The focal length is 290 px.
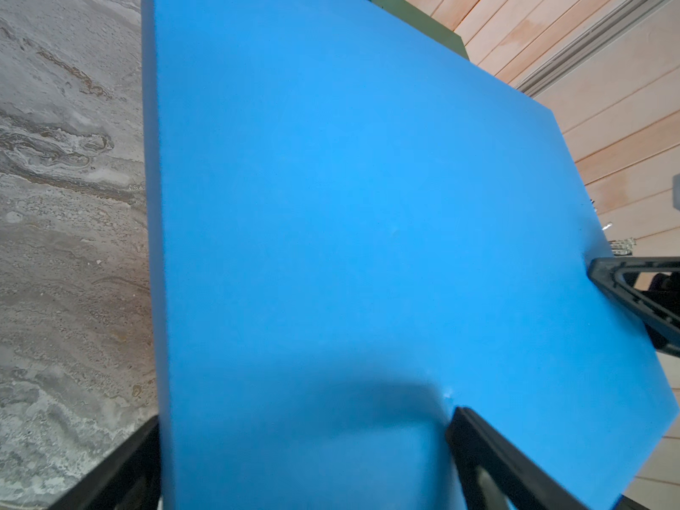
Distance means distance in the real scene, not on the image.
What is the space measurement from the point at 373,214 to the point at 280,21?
0.250ft

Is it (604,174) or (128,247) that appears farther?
(604,174)

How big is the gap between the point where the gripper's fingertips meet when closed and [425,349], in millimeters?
44

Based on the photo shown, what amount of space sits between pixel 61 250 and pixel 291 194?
27.0 centimetres

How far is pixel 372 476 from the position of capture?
7.4cm

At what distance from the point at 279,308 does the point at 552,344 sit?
5.63 inches

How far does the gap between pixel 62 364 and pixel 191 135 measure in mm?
253

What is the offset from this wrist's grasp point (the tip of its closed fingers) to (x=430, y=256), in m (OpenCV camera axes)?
(0.044, -0.052, 0.020)

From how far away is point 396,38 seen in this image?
0.513 ft

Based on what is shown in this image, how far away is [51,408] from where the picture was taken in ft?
0.641

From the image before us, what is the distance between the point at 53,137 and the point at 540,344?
0.408 metres

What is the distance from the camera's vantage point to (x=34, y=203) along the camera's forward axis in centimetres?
22.6

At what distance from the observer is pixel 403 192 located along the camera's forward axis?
0.381ft

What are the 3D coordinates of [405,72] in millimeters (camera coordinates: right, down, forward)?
(32, -85, 148)

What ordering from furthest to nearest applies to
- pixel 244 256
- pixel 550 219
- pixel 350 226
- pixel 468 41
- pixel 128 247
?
pixel 468 41 → pixel 128 247 → pixel 550 219 → pixel 350 226 → pixel 244 256

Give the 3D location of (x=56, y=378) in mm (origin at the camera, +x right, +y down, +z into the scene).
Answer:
(-223, 91, 202)

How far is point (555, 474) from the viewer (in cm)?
11.8

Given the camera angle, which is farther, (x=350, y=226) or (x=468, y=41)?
(x=468, y=41)

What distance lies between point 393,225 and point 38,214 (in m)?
0.308

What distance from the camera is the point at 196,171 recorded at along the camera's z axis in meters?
0.070

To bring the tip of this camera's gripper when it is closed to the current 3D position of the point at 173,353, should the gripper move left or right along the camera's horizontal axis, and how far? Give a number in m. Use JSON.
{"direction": "left", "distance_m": 0.025}

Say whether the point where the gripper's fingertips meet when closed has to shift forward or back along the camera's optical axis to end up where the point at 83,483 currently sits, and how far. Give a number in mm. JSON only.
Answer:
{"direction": "back", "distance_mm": 35}

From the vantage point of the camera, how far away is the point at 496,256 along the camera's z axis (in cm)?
14.3

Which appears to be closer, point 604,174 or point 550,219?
point 550,219

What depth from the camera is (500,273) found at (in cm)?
14.0

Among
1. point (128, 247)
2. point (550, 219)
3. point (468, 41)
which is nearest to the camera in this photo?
point (550, 219)

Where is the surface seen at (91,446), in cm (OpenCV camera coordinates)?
(-19.4, 14.0, 20.2)
